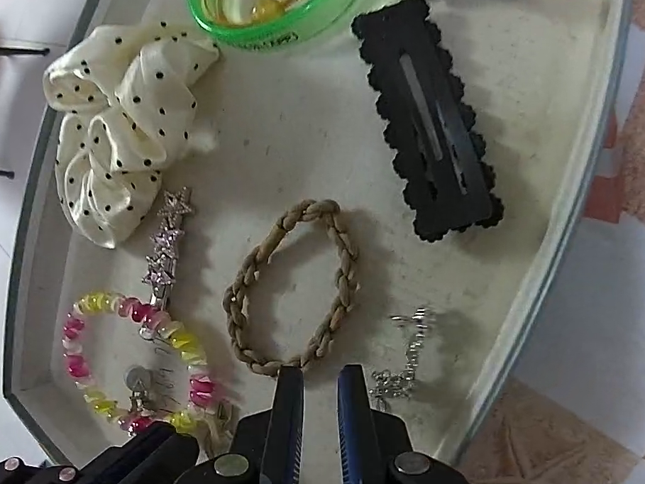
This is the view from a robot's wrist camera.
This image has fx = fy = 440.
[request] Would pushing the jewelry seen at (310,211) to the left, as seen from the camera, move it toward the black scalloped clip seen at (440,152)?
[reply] No.
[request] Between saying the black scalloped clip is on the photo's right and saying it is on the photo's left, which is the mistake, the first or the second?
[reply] The second.
